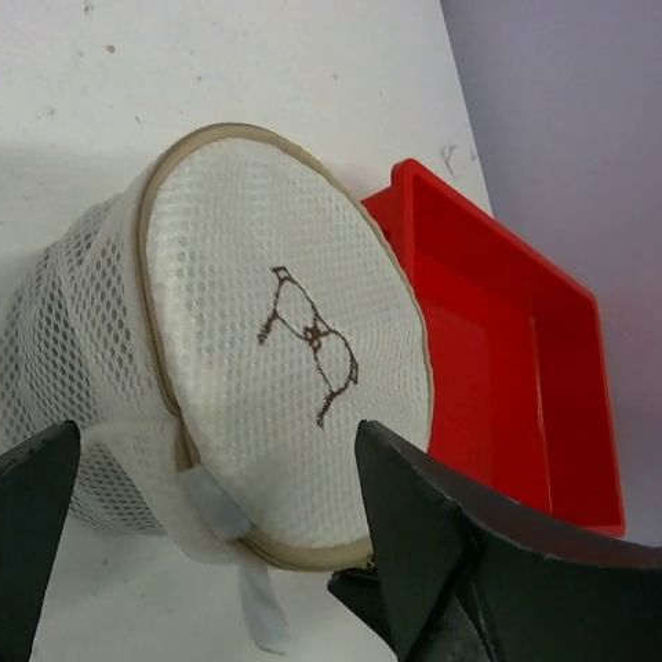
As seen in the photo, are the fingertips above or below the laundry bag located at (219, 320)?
below

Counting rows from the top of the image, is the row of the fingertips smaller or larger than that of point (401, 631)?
smaller

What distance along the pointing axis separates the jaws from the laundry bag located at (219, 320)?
around 3.1 cm

